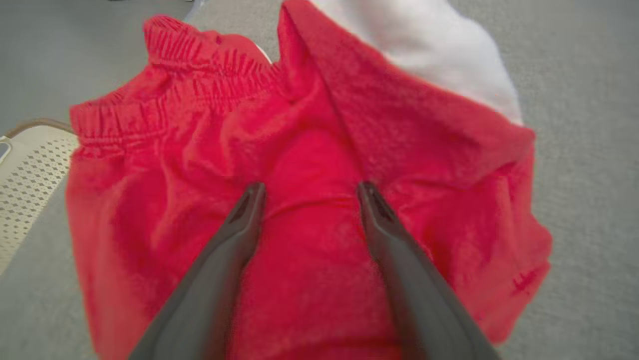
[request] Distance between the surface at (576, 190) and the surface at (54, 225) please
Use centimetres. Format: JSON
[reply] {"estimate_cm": 24.5}
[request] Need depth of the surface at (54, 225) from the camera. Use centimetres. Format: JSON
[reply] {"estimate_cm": 11.6}
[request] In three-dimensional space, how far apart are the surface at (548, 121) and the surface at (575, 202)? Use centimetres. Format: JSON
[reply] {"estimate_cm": 4.2}
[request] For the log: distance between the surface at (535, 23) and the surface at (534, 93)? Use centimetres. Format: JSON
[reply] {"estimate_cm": 6.4}
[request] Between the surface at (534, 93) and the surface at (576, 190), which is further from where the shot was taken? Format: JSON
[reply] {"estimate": "surface at (534, 93)"}
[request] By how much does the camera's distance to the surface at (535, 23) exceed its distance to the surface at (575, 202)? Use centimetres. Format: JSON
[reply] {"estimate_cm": 4.7}
